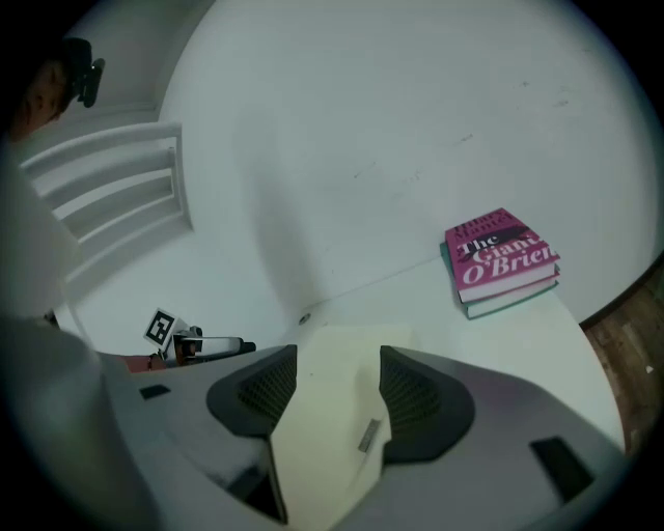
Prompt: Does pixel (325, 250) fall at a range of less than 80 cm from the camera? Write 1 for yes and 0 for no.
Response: 1

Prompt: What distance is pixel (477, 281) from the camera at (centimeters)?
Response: 18 cm

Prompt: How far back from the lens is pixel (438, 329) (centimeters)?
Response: 24 cm

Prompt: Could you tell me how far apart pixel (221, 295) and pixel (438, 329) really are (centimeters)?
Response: 113 cm

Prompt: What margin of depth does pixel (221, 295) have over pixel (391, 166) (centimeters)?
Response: 55 cm

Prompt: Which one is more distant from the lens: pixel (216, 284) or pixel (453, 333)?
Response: pixel (216, 284)

